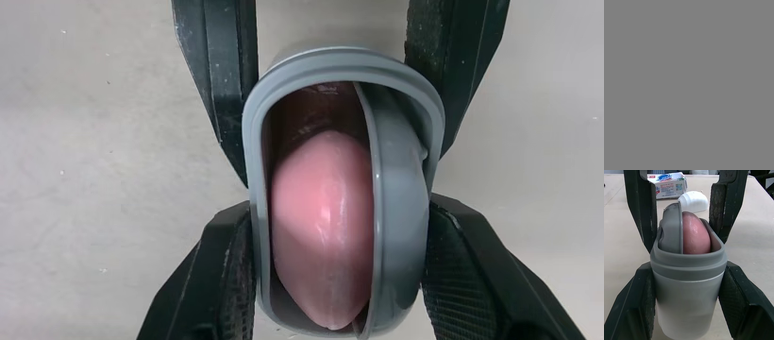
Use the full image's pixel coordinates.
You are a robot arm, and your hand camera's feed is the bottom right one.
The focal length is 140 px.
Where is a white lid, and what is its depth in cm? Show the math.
Position in the image: (693, 201)
Edge pixels: (691, 191), (695, 212)
Size in the image = √((695 − 691)² + (212 − 191)²) = 21 px
Actual size ≈ 4.4 cm
Depth = focal length × actual size / size in the image = 140 × 4.4 / 21 = 29.3 cm
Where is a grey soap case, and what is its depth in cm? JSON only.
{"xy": [688, 304], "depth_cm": 7.3}
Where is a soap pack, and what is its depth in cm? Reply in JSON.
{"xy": [667, 186], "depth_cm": 31.3}
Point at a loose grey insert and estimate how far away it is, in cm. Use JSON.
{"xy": [670, 230], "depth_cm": 7.0}
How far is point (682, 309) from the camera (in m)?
0.076
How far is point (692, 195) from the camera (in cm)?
28.2
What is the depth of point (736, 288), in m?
0.065
